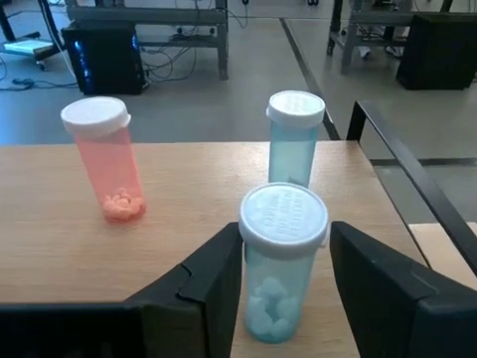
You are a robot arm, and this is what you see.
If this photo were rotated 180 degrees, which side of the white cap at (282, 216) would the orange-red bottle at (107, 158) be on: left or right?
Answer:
right
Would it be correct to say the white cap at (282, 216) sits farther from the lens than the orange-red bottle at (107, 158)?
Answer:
no
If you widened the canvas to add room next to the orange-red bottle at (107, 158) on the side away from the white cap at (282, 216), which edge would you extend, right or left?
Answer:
left
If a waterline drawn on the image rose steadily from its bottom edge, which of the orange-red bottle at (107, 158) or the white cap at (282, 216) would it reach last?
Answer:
the orange-red bottle
